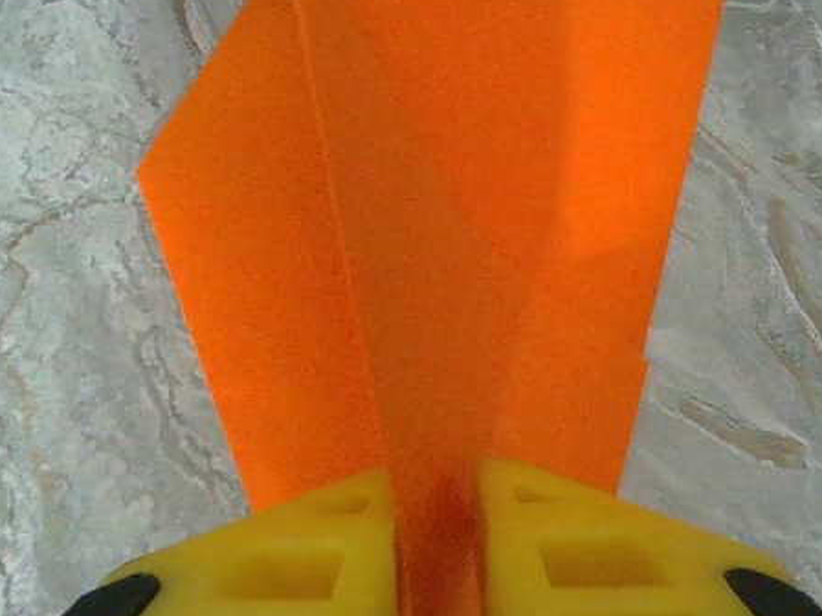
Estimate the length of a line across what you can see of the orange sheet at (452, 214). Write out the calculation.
True size ~ 9.8 cm
Opposite edges: (151, 152), (663, 258)
Size in the image = sqrt((663 - 151)**2 + (258 - 152)**2) = 523 px
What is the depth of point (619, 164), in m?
0.135
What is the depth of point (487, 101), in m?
0.126
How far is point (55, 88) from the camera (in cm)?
13.6
